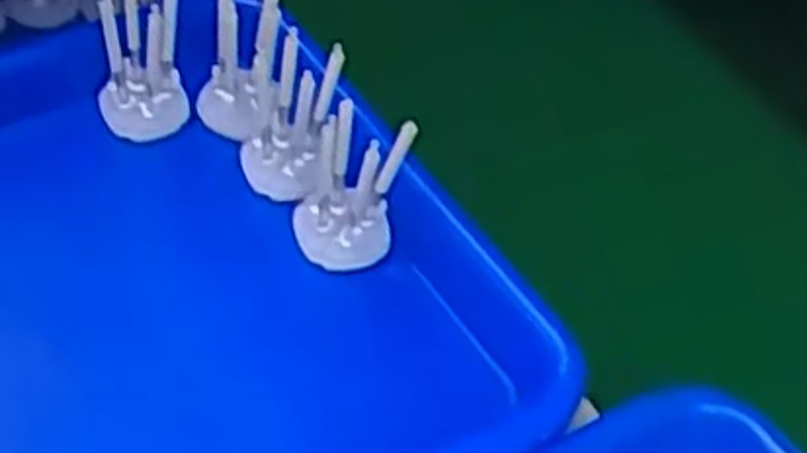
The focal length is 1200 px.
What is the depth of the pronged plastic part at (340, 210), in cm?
44.9
